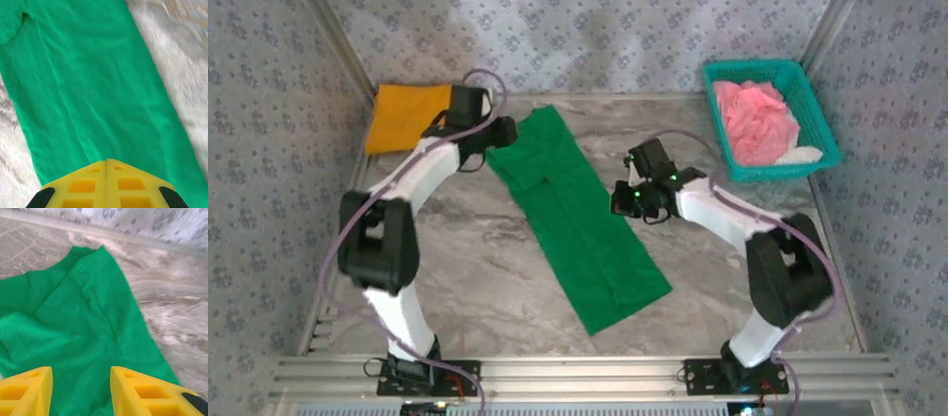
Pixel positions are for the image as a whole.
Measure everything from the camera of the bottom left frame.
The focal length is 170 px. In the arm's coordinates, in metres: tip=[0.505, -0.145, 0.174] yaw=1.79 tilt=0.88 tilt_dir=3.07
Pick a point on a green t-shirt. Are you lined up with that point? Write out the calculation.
Green t-shirt: pixel (81, 315)
Where the gripper would land if lowered straight down: (45, 377)
Error right in the image: about 0.047 m
Error up in the image: about 0.089 m
Image right, in the arm's axes = (cos(yaw), sin(yaw)) = (cos(1.79), sin(1.79)) = (-0.217, 0.976)
Image up, in the arm's axes = (-sin(yaw), cos(yaw)) = (-0.976, -0.217)
Move = error right * image right + error up * image up = 0.047 * (-0.217, 0.976) + 0.089 * (-0.976, -0.217) = (-0.097, 0.027) m
New position = tip + move = (0.505, -0.145) + (-0.097, 0.027) = (0.408, -0.118) m
Length of the move = sqrt((-0.097)^2 + 0.027^2) = 0.101 m
Lined up (within 0.02 m)? 0.101 >= 0.02, so no
